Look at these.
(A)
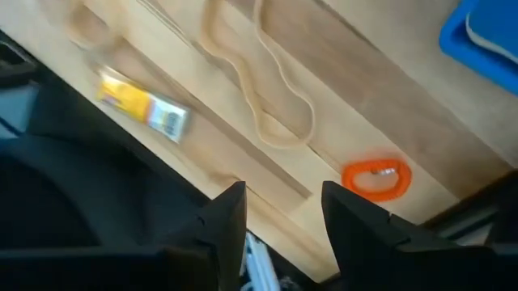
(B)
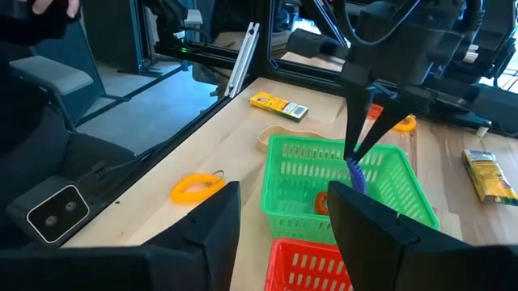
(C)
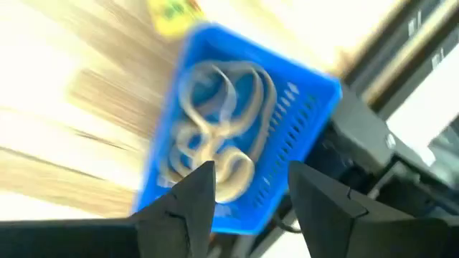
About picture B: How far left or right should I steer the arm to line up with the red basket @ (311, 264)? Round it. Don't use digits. Right three centimetres.
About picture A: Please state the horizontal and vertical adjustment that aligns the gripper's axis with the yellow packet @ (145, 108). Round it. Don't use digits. Left twelve centimetres and up zero centimetres.
